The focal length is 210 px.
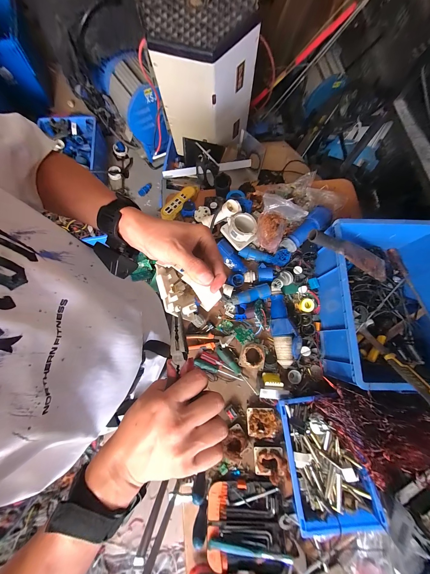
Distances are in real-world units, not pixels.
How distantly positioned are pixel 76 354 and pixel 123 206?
20.3cm

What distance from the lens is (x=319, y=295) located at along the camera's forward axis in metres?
0.736

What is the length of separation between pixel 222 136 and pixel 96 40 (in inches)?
29.52

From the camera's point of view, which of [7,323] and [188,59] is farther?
[188,59]

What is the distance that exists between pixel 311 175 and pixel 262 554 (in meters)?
1.255

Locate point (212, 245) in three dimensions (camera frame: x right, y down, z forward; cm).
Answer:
(-0.3, -5.0, 25.1)

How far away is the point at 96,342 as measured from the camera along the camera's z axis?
305 millimetres

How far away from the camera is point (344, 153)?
3.950ft

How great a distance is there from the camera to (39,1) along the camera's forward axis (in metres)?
0.968

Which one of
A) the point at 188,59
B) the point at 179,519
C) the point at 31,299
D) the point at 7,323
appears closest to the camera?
the point at 7,323

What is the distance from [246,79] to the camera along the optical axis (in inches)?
39.64

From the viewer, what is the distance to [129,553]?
1.170 meters

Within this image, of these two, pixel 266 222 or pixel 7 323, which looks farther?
pixel 266 222

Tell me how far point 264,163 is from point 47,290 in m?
1.343

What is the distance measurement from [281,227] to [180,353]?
575mm

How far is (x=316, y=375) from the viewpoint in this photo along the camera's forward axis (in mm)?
694

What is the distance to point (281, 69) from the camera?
120.3 cm

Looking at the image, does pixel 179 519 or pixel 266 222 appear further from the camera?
pixel 179 519

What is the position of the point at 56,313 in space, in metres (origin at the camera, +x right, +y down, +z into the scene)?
(-0.183, 0.030, 0.237)

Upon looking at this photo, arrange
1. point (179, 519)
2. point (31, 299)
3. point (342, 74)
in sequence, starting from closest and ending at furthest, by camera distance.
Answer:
1. point (31, 299)
2. point (179, 519)
3. point (342, 74)

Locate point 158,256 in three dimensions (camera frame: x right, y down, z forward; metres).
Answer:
(-0.066, -0.036, 0.240)

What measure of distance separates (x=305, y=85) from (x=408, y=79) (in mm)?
1111

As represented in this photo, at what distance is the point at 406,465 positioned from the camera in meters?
0.458
